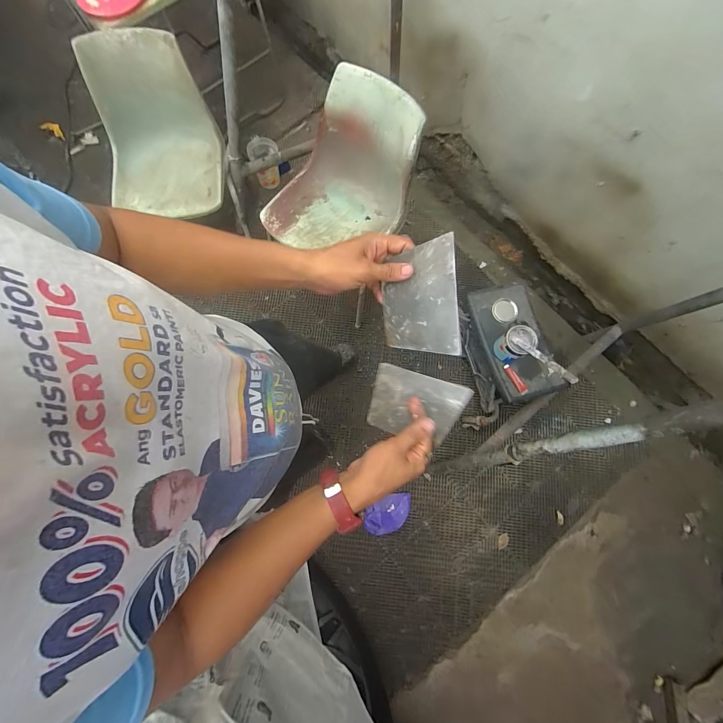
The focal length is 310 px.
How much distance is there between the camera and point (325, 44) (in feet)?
6.202

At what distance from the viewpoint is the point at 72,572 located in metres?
0.183

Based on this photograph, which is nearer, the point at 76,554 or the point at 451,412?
the point at 76,554

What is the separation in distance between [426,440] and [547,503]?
1260mm

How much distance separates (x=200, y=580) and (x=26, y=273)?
316 mm

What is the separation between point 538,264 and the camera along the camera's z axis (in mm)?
1730

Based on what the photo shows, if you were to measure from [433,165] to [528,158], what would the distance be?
663 millimetres

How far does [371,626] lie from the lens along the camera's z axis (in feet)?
4.001

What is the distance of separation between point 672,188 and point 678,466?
3.663 ft

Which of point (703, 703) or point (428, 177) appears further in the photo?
point (428, 177)

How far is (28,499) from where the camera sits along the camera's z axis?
159 millimetres

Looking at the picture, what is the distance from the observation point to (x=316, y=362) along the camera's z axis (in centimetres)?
100.0

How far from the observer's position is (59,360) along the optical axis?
7.36 inches

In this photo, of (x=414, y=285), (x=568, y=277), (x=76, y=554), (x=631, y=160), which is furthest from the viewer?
(x=568, y=277)

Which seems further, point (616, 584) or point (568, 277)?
point (568, 277)

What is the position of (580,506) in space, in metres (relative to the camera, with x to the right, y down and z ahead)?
(0.911, 0.603, 1.300)

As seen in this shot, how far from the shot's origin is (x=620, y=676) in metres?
1.169

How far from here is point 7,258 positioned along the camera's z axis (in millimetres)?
182

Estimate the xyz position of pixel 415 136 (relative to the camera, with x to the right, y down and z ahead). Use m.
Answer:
(0.166, -0.689, 0.957)

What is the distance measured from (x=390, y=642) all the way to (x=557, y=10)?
225.0cm

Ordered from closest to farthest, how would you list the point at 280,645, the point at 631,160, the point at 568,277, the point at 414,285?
the point at 414,285, the point at 280,645, the point at 631,160, the point at 568,277

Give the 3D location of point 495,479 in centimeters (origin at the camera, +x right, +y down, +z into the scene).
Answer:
(58.4, 51.5, 136.6)

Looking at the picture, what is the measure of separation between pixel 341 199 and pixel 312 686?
1.470 metres
